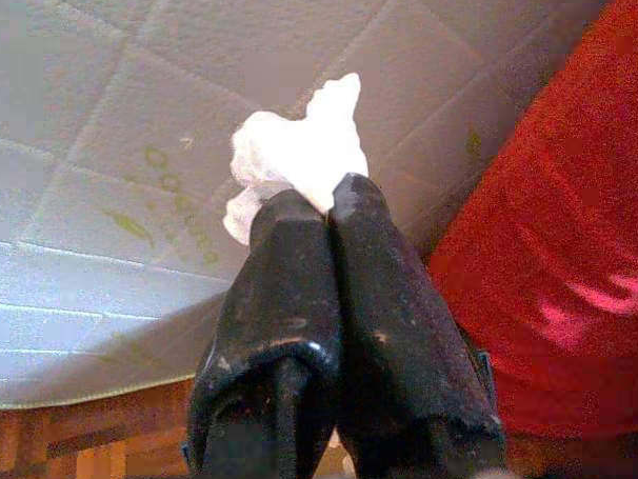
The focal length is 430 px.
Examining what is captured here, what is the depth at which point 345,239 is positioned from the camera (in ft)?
0.220

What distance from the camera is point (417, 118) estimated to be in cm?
30.8

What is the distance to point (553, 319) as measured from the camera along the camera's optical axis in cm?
34.5

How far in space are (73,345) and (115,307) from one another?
107mm

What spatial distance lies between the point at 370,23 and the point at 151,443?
66.8 centimetres

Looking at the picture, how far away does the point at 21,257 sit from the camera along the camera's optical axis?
0.319m

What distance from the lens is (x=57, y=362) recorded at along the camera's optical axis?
517mm

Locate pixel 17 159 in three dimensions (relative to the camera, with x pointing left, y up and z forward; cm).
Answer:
(17.7, 4.7, 24.2)

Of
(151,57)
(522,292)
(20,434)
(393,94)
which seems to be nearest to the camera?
(151,57)

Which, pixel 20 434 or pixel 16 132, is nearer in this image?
pixel 16 132

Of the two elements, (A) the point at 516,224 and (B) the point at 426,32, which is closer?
(B) the point at 426,32

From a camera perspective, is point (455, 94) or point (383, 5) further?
point (455, 94)

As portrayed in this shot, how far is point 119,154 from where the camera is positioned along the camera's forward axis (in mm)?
259

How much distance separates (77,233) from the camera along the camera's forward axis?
12.35 inches

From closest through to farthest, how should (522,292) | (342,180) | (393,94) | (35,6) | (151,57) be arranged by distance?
(342,180)
(35,6)
(151,57)
(393,94)
(522,292)

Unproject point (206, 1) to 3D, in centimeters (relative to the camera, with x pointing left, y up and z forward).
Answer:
(5.3, 11.2, 19.5)

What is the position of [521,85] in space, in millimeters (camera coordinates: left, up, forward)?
(-149, 113, 309)

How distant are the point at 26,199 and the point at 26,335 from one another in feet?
0.773

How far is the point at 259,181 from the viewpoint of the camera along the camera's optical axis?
0.087 m

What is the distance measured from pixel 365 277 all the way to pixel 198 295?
424mm

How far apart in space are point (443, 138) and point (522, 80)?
0.068 metres

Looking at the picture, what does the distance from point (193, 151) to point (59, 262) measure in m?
0.164

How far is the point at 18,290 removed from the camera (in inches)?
14.06
